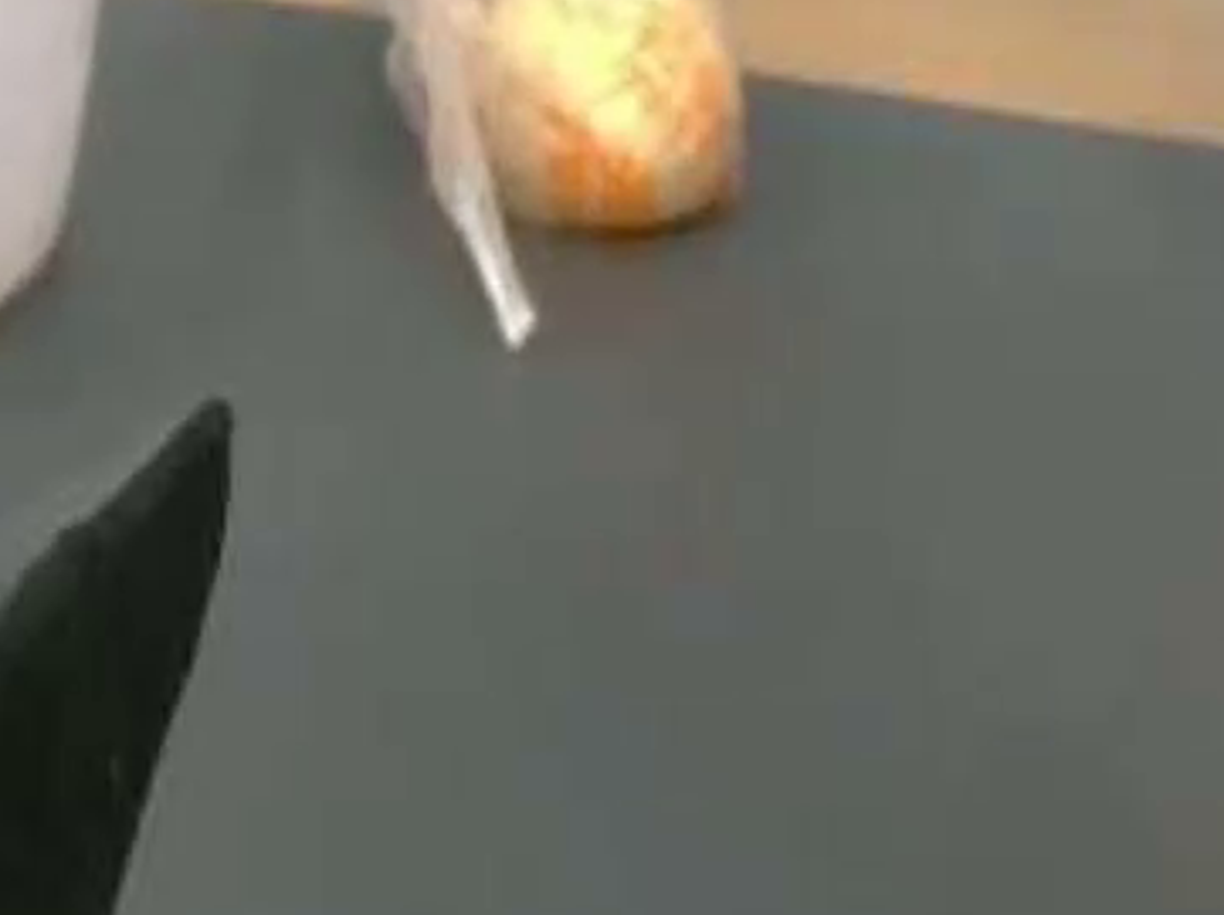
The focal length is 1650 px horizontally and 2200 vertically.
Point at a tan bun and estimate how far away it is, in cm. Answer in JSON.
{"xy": [612, 99], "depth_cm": 40.4}
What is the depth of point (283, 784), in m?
0.244
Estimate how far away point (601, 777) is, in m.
0.259
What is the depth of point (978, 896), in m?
0.257
